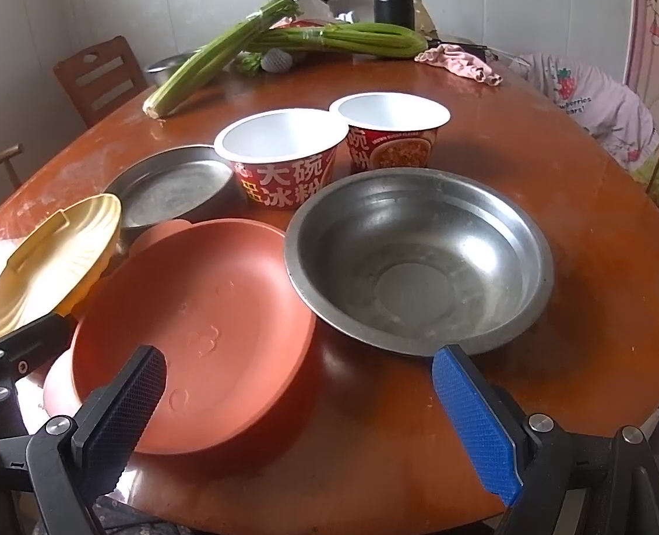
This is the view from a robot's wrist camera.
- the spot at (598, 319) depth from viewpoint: 7.4 inches
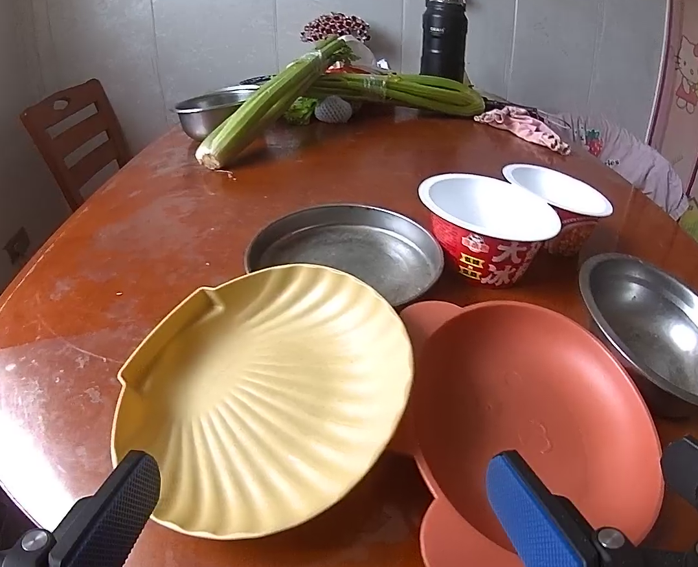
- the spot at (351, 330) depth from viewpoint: 7.8 inches
